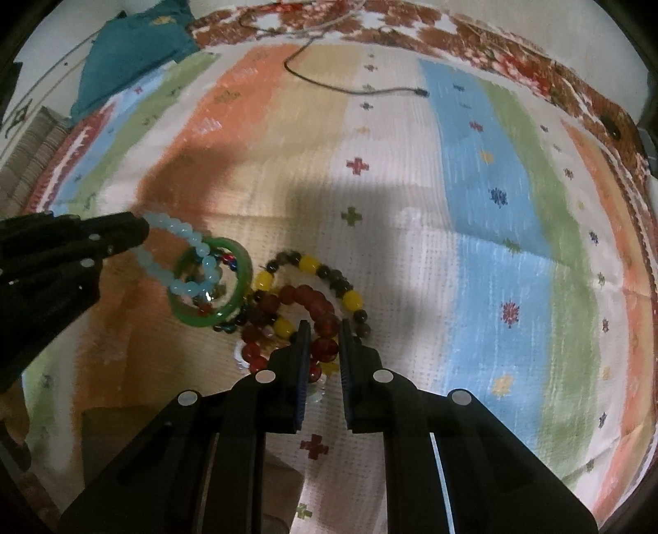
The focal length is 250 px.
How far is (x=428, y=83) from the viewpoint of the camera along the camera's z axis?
0.279m

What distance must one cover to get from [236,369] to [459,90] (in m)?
0.452

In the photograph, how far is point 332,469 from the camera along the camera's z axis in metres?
0.128

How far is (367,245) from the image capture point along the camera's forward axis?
18.4 centimetres

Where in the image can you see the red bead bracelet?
(325, 347)

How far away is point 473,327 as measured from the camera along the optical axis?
0.520ft

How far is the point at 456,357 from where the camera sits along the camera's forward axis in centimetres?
15.3

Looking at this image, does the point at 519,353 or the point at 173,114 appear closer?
the point at 519,353

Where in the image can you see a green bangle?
(238, 296)

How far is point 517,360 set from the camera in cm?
14.8

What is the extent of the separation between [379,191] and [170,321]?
0.199 m

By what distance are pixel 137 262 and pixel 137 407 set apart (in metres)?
0.127

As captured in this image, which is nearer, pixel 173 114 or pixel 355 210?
pixel 355 210

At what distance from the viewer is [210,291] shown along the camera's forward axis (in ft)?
0.579

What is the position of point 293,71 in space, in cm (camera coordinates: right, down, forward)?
(-5.1, -28.6, 28.1)

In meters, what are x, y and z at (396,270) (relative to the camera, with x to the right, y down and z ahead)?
(0.048, 0.001, 0.176)

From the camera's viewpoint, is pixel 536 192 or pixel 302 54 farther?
pixel 302 54

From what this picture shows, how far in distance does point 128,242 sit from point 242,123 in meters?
0.202

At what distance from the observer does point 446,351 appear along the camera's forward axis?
0.154 m
